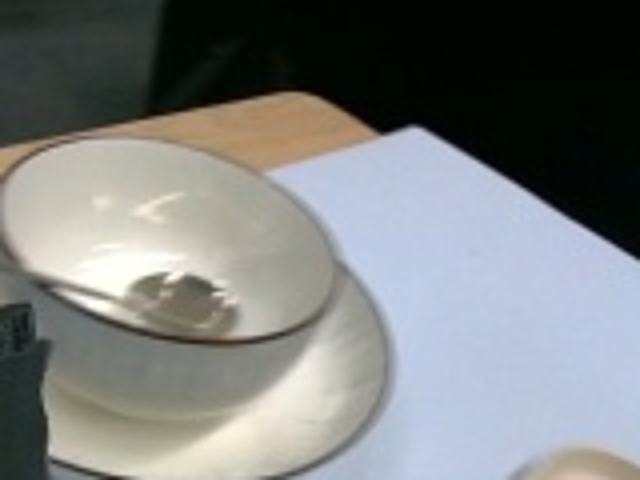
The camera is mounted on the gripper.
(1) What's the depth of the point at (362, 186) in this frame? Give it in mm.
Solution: Roughly 519 mm from the viewpoint.
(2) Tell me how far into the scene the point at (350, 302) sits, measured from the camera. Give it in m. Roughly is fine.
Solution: It's about 0.36 m away.
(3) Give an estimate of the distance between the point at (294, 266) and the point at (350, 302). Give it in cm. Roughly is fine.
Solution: They're about 5 cm apart.
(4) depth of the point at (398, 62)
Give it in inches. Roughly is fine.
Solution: That's 55 in.
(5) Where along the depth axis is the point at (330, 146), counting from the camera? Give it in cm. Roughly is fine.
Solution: Looks like 59 cm.
